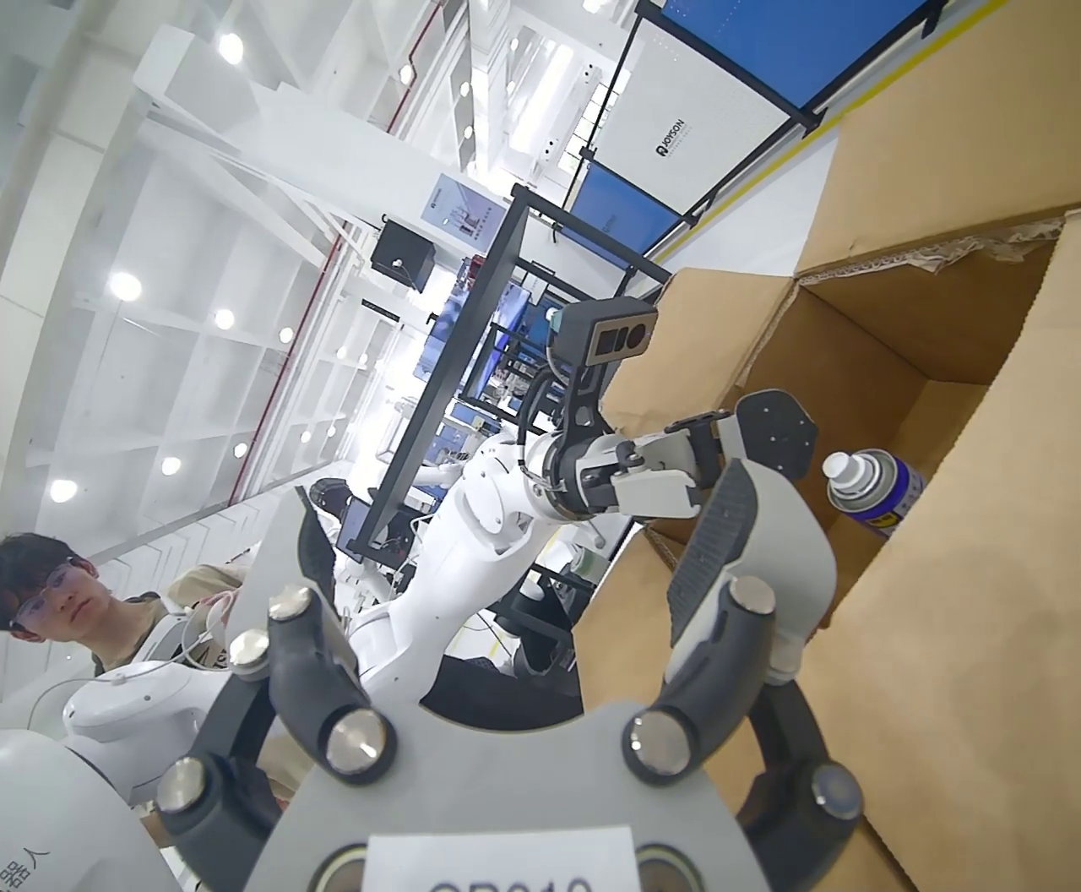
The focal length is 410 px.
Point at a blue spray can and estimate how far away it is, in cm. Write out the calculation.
Location: (877, 492)
Endpoints: (847, 516), (889, 453)
Span in pixels = sqrt((889 - 847)^2 + (516 - 453)^2) = 76 px
Actual span ≈ 4.5 cm
Distance from the camera = focal length * actual span / span in pixels = 410 * 4.5 / 76 = 24.3 cm
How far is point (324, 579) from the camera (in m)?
0.09
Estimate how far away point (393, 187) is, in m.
3.44
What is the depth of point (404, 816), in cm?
5.1
